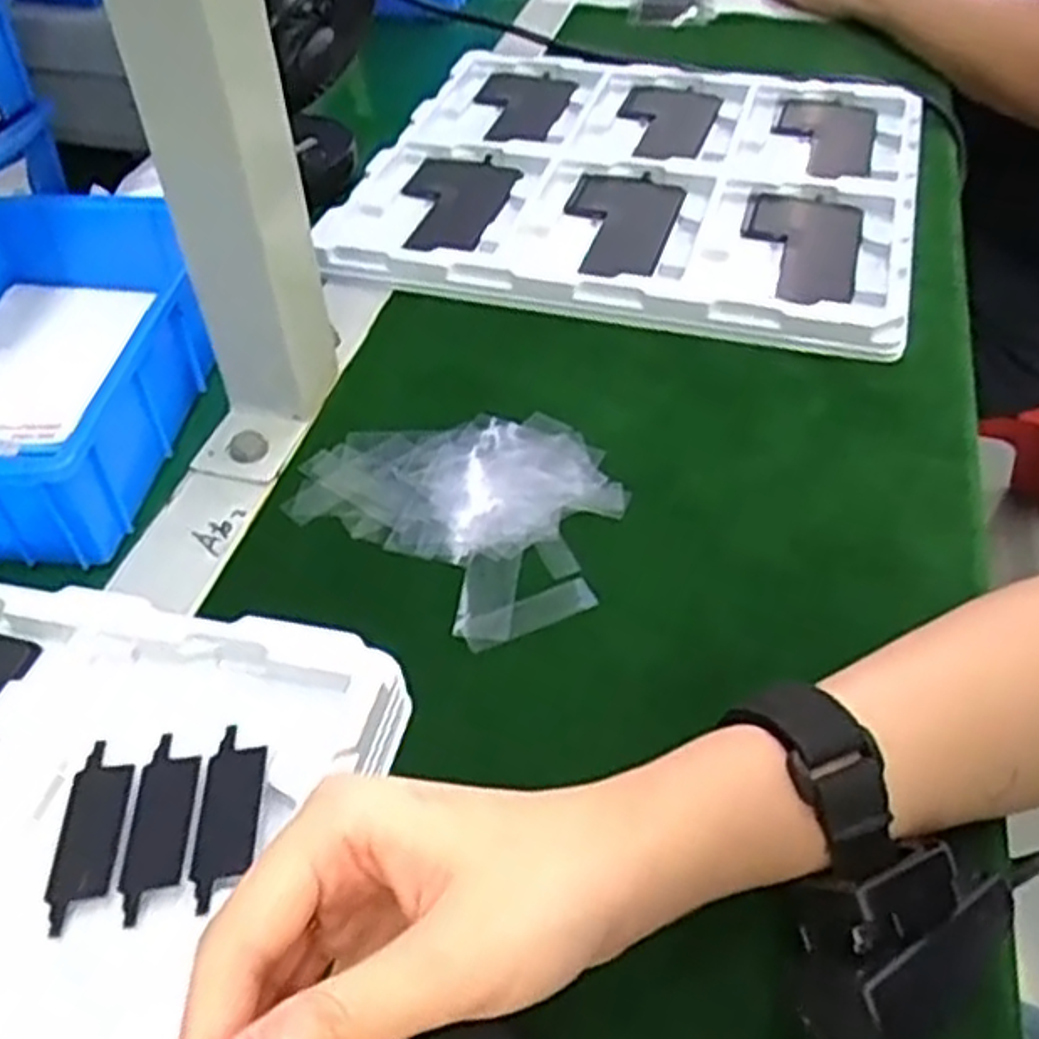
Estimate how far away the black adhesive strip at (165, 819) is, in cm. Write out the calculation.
Endpoints: (169, 734), (129, 927)
True span ≈ 5.8 cm
Span in pixels = √((169 - 129)² + (927 - 734)²) = 197 px
Focal length ≈ 1010 px
Distance from the camera = focal length × true span / span in pixels = 1010 × 5.8 / 197 = 29.7 cm
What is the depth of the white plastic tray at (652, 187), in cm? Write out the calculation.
Endpoints: (312, 230), (911, 296)
True span ≈ 36.1 cm
Span in pixels = √((911 - 312)² + (296 - 230)²) = 603 px
Distance from the camera = focal length × true span / span in pixels = 1010 × 36.1 / 603 = 60.5 cm
